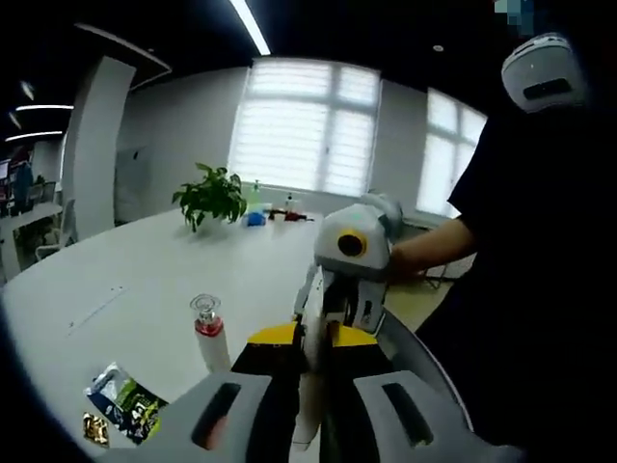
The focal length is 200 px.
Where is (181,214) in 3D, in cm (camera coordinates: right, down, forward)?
(-93.5, -12.4, 124.1)

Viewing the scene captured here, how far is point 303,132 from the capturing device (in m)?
2.307

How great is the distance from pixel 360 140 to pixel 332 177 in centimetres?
60.7

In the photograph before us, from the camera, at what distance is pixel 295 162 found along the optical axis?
2.399 meters

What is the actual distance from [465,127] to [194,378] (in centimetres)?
367.4

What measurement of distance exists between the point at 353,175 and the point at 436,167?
1212 millimetres

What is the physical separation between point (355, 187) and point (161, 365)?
2512 millimetres

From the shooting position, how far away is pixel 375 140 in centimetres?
229.1

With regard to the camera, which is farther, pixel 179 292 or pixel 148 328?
pixel 179 292

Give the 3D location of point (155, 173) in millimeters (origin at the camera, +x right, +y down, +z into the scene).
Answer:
(-2368, -885, 2316)

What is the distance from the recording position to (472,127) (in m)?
2.152

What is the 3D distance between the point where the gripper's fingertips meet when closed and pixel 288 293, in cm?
49.9

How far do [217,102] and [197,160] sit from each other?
2.784ft

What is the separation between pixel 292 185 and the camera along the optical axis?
246.9 centimetres

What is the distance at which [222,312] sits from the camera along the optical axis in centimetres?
45.5

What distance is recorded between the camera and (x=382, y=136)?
2277 millimetres

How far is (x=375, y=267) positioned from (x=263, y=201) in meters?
2.414

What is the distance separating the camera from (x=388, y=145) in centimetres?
230.2

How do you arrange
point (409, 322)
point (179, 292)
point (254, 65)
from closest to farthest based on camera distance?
1. point (179, 292)
2. point (409, 322)
3. point (254, 65)

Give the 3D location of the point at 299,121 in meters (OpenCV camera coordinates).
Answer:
(-0.170, -1.371, 2.269)

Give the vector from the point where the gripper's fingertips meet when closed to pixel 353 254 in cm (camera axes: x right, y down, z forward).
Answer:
(4.1, -3.0, 6.6)

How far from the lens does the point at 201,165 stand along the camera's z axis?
0.907m

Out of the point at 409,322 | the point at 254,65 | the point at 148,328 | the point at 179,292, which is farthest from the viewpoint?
the point at 254,65

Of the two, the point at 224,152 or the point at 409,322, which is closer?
the point at 409,322

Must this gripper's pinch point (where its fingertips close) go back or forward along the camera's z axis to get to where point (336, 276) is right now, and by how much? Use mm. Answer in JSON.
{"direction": "forward", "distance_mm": 89}

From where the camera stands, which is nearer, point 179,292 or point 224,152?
point 179,292

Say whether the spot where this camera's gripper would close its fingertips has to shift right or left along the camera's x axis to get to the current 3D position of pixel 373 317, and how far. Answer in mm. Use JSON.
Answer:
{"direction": "right", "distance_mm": 57}
